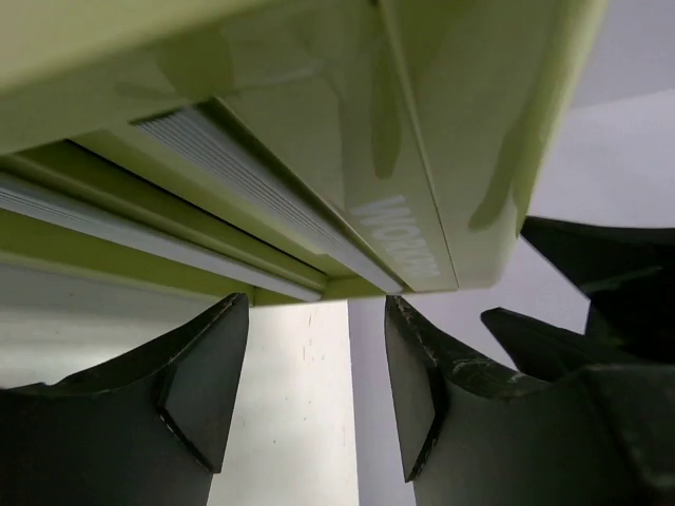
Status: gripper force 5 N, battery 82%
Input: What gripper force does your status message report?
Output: 5 N
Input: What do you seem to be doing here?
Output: Possibly reaching for the yellow-green object
Input: How far is pixel [551, 197] beyond the point at pixel [316, 127] as seen from the camera, in inches? Say it as you would aloud.
Output: Twenty-two inches
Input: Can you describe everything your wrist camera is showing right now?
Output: Two dark gripper fingers point up from the bottom of the view, with a gap between them. Above them is a glossy yellow-green object with pale, finely lined strips along it and the word 'WORKER' in light letters. A pale surface lies below it, and more dark parts show at the right edge.
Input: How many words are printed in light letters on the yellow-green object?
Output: One
Input: If you measured from the camera, how much farther would pixel [344, 297] be than pixel [115, 331], in inches? Say it as you would aloud.
Output: Three inches
